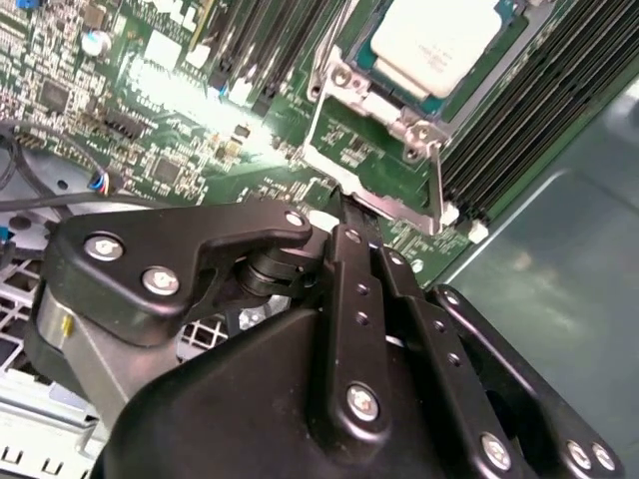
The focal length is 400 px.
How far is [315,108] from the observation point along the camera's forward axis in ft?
0.601

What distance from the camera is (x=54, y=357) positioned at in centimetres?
7.6

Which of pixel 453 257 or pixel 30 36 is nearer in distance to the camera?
pixel 30 36

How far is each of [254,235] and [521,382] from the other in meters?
0.075

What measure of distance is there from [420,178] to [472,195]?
2.9cm

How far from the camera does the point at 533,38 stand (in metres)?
0.169

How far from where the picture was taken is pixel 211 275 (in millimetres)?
97

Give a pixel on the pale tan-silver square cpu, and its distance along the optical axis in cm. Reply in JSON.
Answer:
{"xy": [440, 39], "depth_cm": 16.3}

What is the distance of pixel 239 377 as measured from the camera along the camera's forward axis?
0.211 ft

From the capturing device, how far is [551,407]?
0.089 meters

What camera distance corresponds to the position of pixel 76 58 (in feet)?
0.569

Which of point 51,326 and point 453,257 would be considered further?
point 453,257

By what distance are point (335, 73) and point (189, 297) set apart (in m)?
0.134

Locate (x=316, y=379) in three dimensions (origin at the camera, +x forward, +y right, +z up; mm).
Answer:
(69, 0, -25)

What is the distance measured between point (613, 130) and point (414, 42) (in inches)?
3.98

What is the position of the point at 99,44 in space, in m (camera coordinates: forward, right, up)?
(0.164, -0.092, 0.081)

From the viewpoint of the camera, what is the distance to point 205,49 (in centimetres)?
15.6
